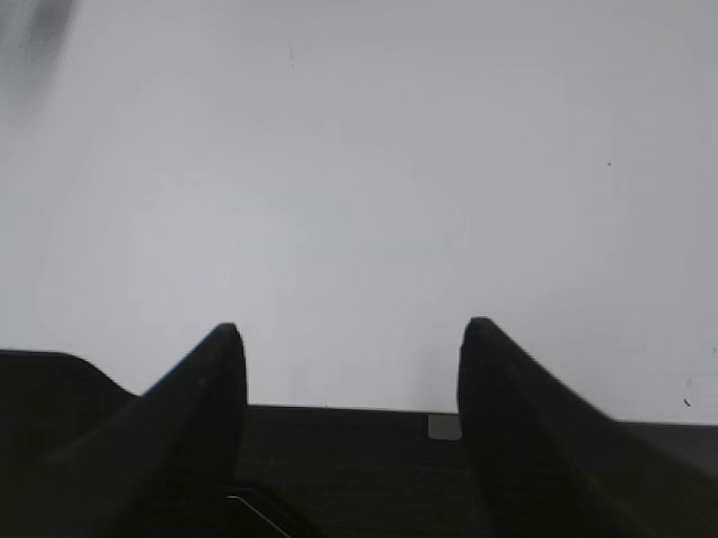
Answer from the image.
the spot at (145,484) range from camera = 6.6 cm.
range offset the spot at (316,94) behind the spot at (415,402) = 6.8 cm.
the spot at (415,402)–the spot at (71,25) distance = 34.3 cm.
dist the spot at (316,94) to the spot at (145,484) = 32.9 cm.
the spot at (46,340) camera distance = 31.1 cm.
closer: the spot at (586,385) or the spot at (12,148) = The spot at (586,385).
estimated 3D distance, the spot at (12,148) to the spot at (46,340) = 13.0 cm.
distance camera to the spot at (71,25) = 38.5 cm.
